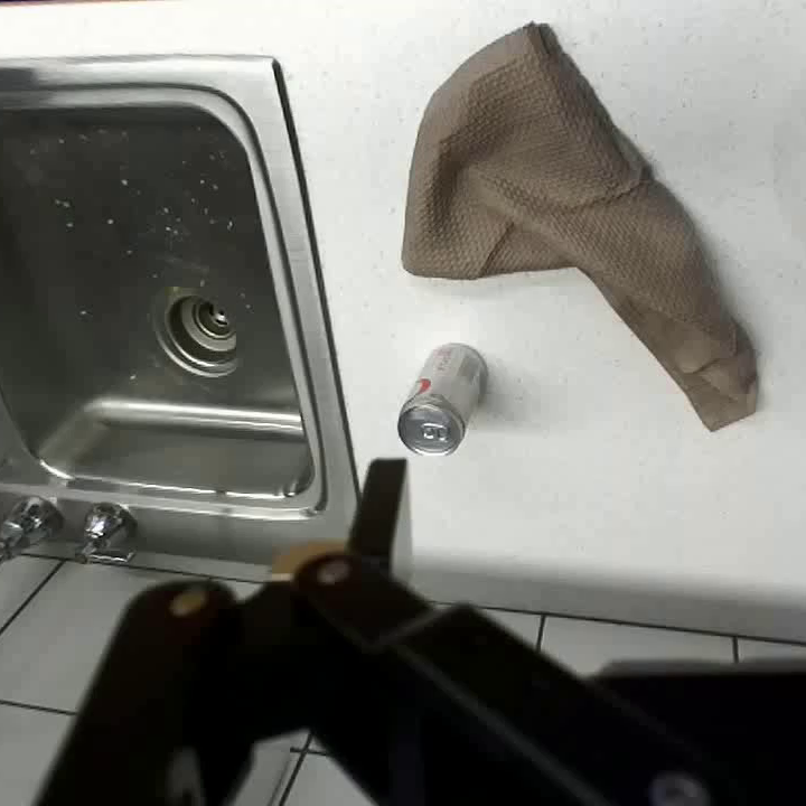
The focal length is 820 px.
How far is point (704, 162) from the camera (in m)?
0.609
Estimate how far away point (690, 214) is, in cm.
63.1
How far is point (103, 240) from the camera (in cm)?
88.9
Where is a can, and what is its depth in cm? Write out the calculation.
Position in the image: (437, 412)
Endpoints: (414, 385), (471, 413)
Span in pixels = √((471 - 414)² + (413 - 385)²) = 64 px
Real span ≈ 5.5 cm
Depth = focal length · real span / span in pixels = 820 · 5.5 / 64 = 70.5 cm
